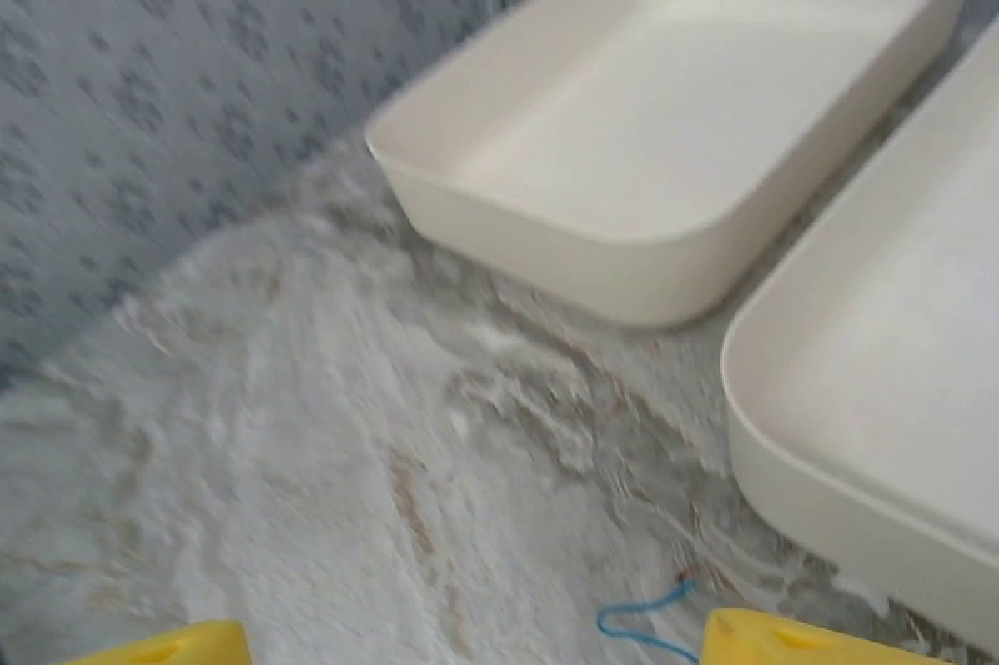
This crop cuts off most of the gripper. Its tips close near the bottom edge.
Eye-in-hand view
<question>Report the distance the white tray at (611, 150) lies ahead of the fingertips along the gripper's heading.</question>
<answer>17 in or so.</answer>
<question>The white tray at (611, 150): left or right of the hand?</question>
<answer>It's right for the white tray at (611, 150).</answer>
